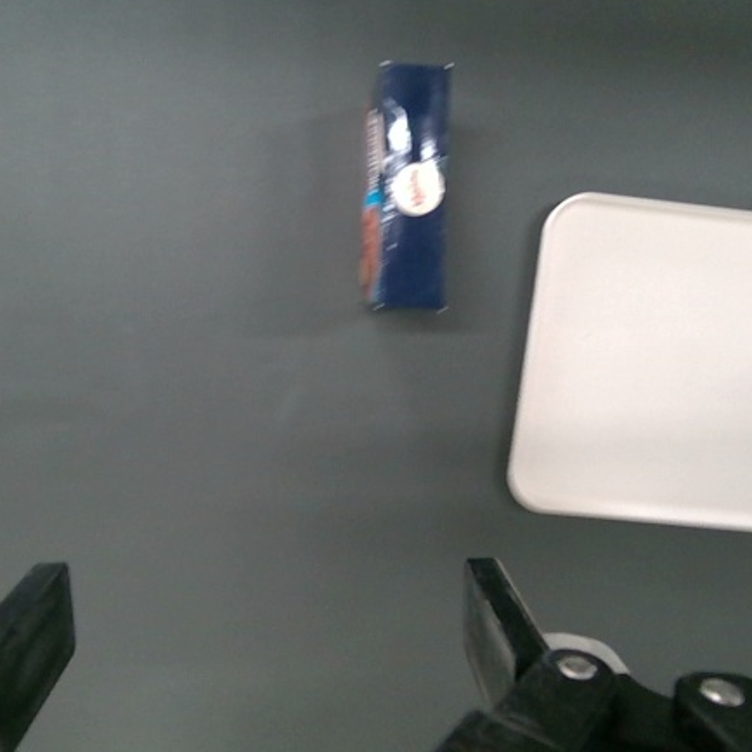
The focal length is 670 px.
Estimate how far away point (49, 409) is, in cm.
54.2
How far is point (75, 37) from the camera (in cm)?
50.1
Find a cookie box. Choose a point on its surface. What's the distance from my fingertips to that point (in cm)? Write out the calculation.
Where the fingertips would meet: at (261, 560), depth: about 16.3 cm
Cookie box: at (413, 186), depth: about 46.6 cm
Ahead = object depth - fingertip depth = 46.6 - 16.3 = 30.3 cm
Right of the fingertips: about 8.3 cm
Down from the fingertips: about -16.3 cm
Total distance = sqrt(ahead^2 + right^2 + down^2) = sqrt(30.3^2 + 8.3^2 + (-16.3)^2) = 35.4 cm
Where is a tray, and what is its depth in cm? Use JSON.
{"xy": [699, 371], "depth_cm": 55.8}
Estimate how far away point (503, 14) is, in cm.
50.7
